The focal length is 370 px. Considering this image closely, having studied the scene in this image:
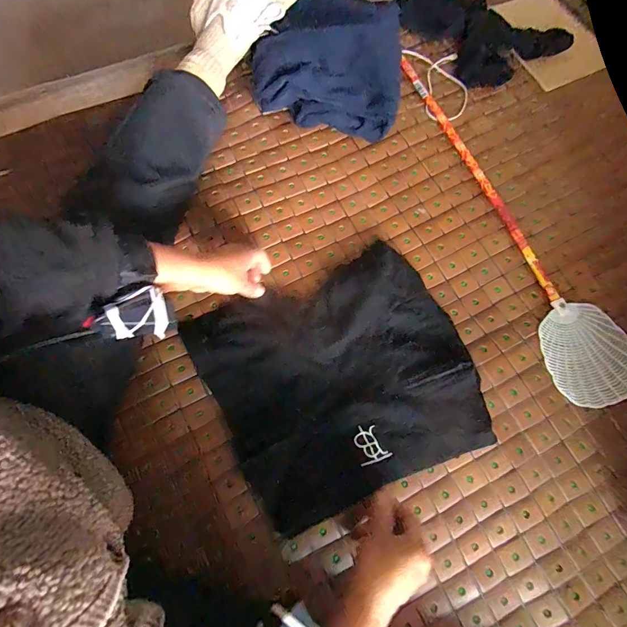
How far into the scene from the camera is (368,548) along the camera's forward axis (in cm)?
35.9

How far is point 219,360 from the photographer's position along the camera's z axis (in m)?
0.482

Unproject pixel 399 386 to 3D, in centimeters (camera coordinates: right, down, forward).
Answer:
(10.8, 9.4, 47.9)

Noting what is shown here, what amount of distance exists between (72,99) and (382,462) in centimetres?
73.7

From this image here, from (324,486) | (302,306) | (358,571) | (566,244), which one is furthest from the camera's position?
(566,244)

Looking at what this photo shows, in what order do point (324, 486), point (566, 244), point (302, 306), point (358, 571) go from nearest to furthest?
point (358, 571) < point (324, 486) < point (302, 306) < point (566, 244)

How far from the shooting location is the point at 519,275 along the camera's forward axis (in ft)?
1.828

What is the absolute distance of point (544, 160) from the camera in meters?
0.612

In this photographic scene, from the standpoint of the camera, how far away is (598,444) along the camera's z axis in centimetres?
50.0

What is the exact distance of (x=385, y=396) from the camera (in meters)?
0.475

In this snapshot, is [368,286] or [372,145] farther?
[372,145]

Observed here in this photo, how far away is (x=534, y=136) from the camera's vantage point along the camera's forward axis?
0.633 m

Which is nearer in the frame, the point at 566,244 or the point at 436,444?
the point at 436,444

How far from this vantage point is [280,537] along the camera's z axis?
1.416 ft

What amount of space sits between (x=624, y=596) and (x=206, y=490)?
51.0 centimetres

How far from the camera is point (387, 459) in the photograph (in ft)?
1.499

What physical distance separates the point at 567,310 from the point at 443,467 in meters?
0.284

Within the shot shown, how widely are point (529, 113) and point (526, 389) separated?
0.473 m

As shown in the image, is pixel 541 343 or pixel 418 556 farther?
pixel 541 343

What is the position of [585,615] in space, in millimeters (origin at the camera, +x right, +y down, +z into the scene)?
(310, 346, 443)

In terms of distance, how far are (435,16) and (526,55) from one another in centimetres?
18.0

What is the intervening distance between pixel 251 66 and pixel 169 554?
713 mm

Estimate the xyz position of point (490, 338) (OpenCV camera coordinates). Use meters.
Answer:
(0.243, 0.035, 0.528)
